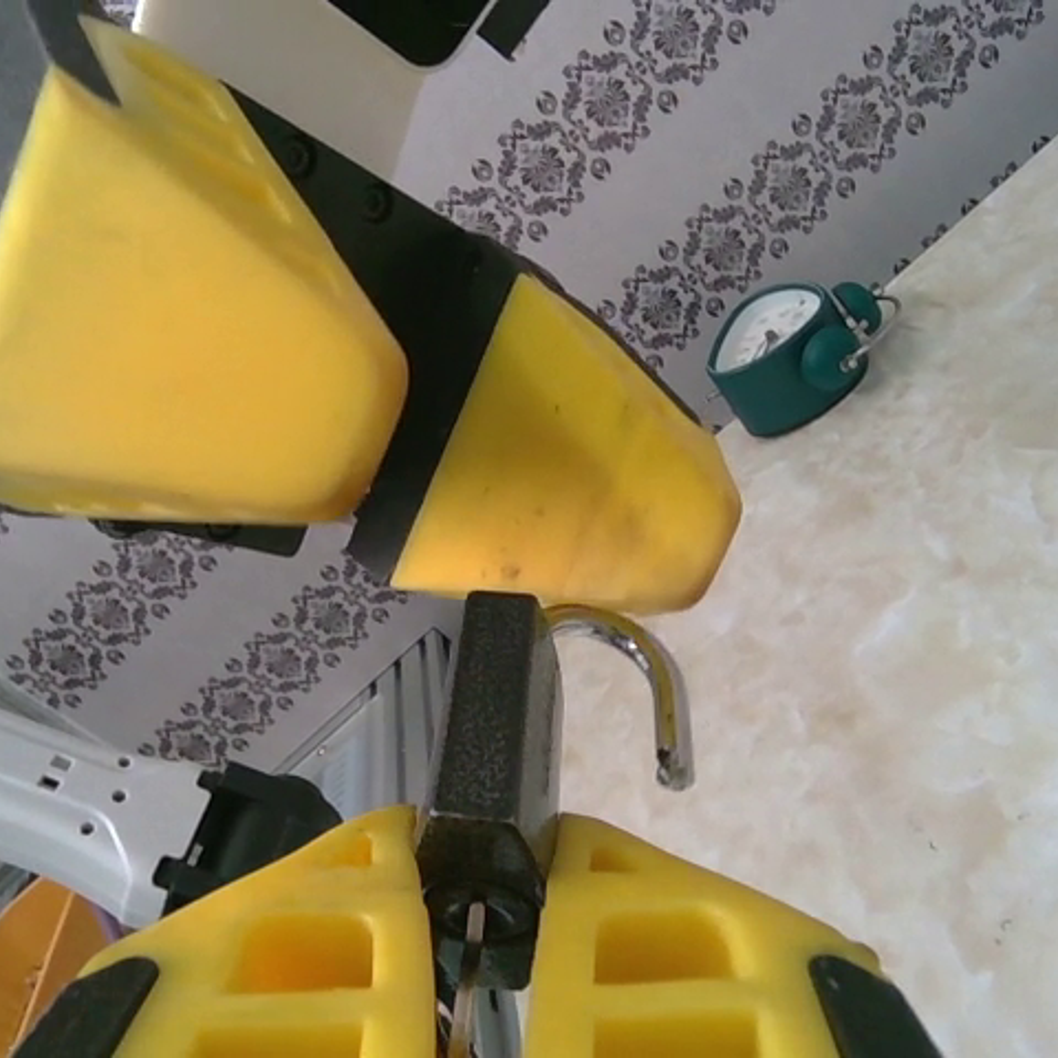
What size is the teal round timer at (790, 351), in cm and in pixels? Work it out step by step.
Physical size ≈ 10.7 cm
Opposite edges: (725, 395), (881, 291)
Size in pixels = √((881 − 725)² + (395 − 291)²) = 187 px
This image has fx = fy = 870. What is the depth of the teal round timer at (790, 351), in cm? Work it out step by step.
Depth = focal length × physical size ÷ size in pixels = 870 × 10.7 ÷ 187 = 49.8 cm
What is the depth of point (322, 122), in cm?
14.1
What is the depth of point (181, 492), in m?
0.073
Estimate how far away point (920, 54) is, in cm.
58.3
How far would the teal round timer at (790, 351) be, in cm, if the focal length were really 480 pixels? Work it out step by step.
Depth = focal length × physical size ÷ size in pixels = 480 × 10.7 ÷ 187 = 27.5 cm
